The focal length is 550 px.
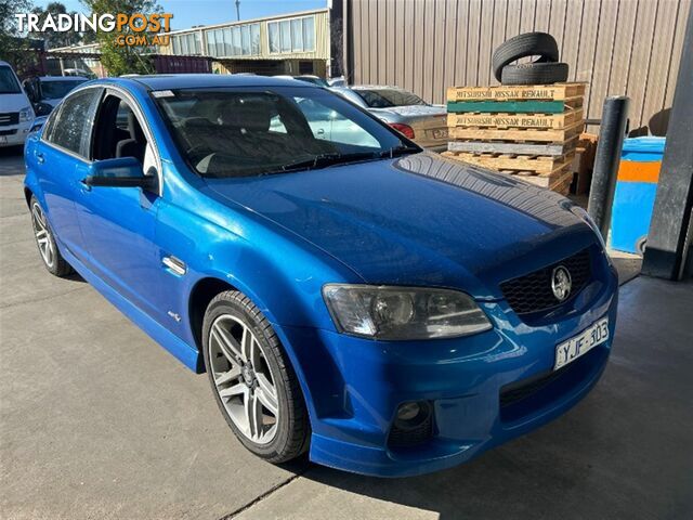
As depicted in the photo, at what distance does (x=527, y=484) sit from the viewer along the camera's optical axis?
2250 millimetres

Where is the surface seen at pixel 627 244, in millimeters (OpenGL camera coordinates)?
(2530, 141, -4988)

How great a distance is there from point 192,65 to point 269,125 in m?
24.2

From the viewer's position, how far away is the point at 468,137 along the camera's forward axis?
611cm

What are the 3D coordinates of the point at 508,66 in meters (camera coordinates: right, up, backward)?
(1.75, 2.09, -5.99)

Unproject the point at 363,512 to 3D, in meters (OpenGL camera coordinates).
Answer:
(0.06, -0.98, -2.14)

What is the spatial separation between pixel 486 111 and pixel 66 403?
481 cm

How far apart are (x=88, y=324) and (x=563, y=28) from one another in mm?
8323

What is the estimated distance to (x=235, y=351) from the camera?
7.85ft

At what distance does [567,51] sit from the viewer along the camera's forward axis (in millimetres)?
8828

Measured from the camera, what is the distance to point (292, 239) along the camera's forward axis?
2.02 metres

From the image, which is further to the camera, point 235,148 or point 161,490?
point 235,148

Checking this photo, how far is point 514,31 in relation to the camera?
927cm

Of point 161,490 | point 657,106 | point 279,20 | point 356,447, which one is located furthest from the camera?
point 279,20

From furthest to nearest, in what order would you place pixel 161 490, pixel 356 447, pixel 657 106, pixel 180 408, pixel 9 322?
pixel 657 106, pixel 9 322, pixel 180 408, pixel 161 490, pixel 356 447

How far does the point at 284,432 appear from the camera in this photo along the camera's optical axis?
2.14 meters

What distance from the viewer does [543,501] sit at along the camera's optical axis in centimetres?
217

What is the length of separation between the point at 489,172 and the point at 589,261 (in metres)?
0.94

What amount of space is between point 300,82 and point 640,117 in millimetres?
6672

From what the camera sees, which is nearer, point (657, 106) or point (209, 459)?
point (209, 459)

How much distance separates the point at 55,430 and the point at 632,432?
2.72 m

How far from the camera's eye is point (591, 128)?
28.7ft

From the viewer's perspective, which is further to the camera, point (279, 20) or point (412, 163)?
point (279, 20)
